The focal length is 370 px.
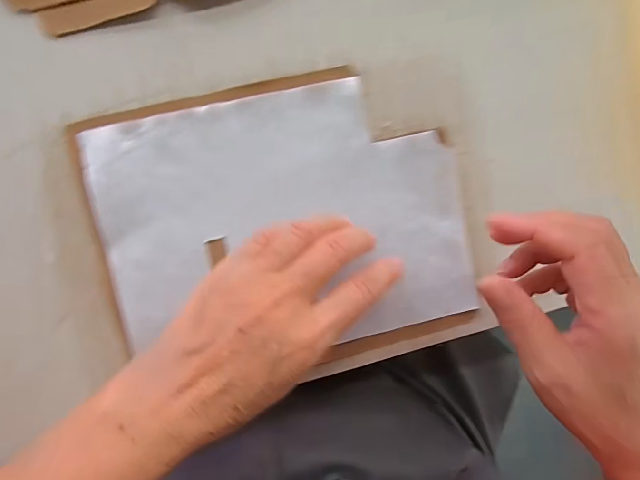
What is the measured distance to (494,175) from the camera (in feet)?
0.895

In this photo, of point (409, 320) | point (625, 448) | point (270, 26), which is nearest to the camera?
point (625, 448)

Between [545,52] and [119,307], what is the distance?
1.153 feet

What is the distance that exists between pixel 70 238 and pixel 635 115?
41.7 cm

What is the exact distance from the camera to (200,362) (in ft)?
0.594

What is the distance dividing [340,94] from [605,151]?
0.706ft

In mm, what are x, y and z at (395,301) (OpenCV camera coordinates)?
(56, 46, 278)

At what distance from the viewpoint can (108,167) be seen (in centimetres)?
24.0

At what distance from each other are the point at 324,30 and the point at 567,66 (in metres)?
0.184

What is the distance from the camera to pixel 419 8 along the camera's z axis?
263 millimetres

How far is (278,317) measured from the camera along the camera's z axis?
0.598 ft

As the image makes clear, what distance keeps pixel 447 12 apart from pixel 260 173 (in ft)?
0.576

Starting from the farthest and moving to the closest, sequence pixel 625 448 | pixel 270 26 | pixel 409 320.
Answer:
1. pixel 409 320
2. pixel 270 26
3. pixel 625 448

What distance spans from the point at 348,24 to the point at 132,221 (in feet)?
0.638

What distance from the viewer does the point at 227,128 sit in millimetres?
247

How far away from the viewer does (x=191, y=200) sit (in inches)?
9.82

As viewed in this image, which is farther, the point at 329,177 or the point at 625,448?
the point at 329,177

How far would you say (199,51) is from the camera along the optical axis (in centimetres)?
24.4

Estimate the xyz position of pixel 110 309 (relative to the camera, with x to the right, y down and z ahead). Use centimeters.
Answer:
(-13.9, 4.6, 24.9)

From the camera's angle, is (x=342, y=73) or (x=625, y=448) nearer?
(x=625, y=448)

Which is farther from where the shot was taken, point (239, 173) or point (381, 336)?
point (381, 336)

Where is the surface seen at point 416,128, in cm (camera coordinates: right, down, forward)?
(6.8, -7.9, 26.4)

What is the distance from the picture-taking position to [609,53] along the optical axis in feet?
0.919
